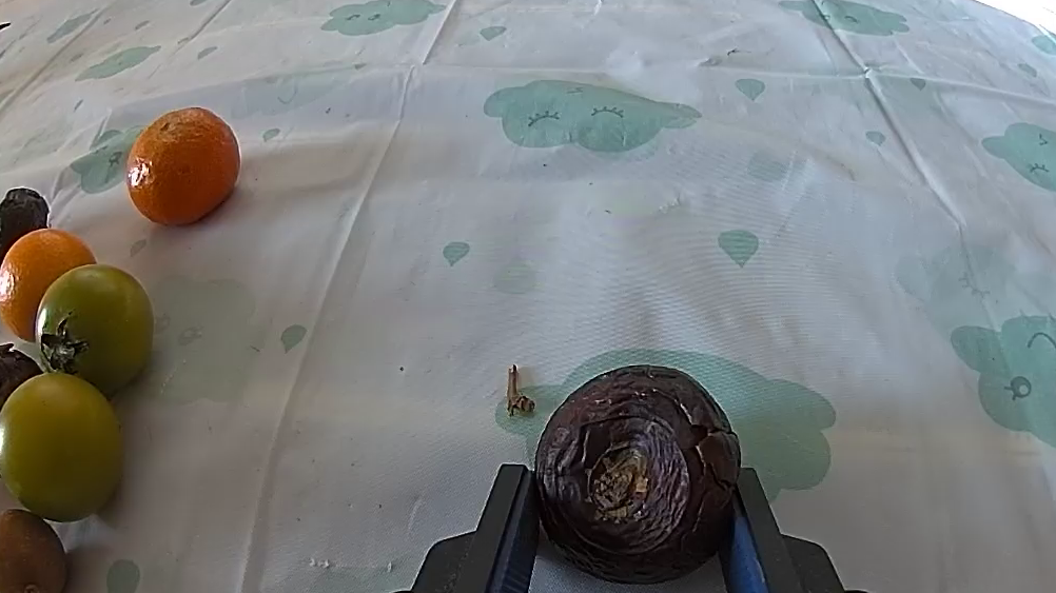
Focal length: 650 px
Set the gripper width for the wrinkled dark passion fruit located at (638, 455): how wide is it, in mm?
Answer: 35
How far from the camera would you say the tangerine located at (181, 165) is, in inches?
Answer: 6.5
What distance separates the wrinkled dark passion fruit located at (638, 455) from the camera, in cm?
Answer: 10.6
